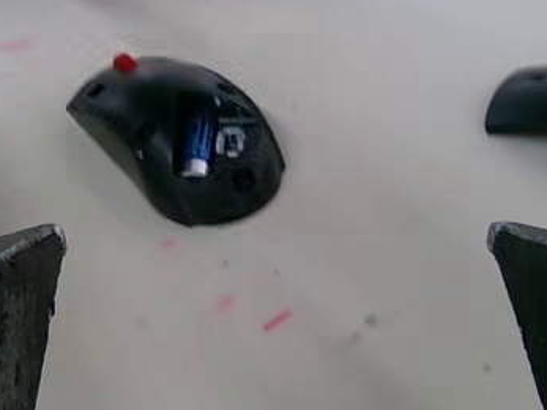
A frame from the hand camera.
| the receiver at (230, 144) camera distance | 243 millimetres |
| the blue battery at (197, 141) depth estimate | 241 millimetres |
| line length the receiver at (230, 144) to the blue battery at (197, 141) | 13 millimetres |
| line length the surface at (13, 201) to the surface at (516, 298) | 211 millimetres |
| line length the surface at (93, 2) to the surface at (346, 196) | 211 millimetres |
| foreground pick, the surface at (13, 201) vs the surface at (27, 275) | The surface at (27, 275) |
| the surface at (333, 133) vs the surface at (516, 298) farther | The surface at (333, 133) |
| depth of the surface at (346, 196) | 251 millimetres |
